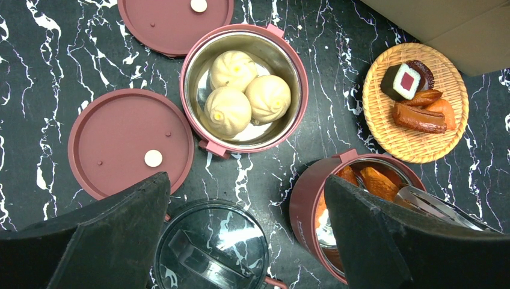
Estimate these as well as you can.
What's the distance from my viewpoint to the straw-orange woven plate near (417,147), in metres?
0.38 metres
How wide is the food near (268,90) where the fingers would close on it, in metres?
0.05 metres
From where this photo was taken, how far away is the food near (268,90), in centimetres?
30 centimetres
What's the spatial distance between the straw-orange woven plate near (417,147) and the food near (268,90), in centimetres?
25 centimetres
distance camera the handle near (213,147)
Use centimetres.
28 centimetres
